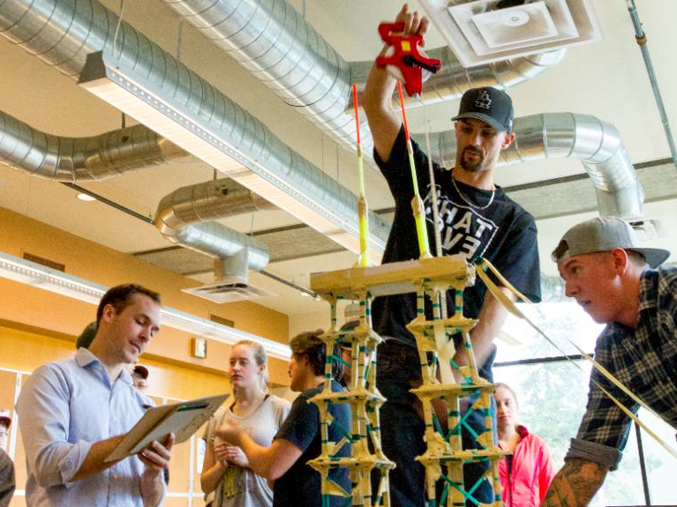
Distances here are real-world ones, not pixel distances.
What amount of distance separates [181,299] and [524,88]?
5.37 metres

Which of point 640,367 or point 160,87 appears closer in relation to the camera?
point 640,367

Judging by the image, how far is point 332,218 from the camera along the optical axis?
575cm

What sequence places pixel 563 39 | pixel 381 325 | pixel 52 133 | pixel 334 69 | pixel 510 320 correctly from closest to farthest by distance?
pixel 381 325, pixel 563 39, pixel 334 69, pixel 52 133, pixel 510 320

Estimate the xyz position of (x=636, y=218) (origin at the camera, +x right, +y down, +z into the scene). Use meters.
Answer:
(2.23, -0.26, 5.94)

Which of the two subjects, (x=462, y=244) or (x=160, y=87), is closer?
(x=462, y=244)

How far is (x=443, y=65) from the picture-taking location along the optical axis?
170 inches

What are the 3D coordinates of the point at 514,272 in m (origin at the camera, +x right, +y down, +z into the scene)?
(0.40, 0.04, 1.79)

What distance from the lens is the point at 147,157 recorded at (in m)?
5.38

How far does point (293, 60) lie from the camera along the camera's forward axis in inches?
153

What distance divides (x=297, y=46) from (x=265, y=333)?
743cm

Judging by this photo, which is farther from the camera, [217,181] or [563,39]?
[217,181]

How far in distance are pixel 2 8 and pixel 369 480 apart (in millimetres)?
3169

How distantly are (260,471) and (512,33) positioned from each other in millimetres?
2139

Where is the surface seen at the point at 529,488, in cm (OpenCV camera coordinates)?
(101, 124, 419)

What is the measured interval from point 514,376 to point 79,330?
5534 mm

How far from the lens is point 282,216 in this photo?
7.78 meters

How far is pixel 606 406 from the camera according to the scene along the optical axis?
204 centimetres

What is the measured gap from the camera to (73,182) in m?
6.23

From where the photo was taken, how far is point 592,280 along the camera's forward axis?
2011mm

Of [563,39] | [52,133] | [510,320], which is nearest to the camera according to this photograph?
[563,39]

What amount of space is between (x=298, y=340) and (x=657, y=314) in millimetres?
1496

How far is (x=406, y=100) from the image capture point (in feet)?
13.5
